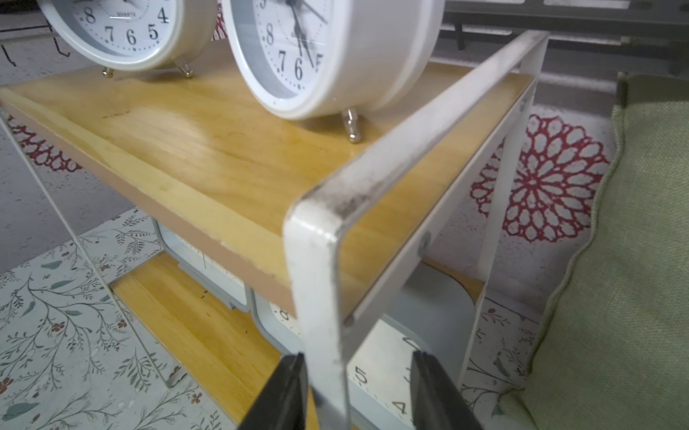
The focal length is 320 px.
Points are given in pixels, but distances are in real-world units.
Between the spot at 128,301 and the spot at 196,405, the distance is 16.3 cm.
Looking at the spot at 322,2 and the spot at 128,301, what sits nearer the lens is the spot at 322,2.
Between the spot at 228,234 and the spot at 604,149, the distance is 43.0 cm.
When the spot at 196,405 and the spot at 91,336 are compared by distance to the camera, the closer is the spot at 196,405.
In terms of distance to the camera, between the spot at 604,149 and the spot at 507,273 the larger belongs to the spot at 507,273.
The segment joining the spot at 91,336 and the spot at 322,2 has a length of 55.0 cm.
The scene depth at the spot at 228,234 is 9.2 cm.
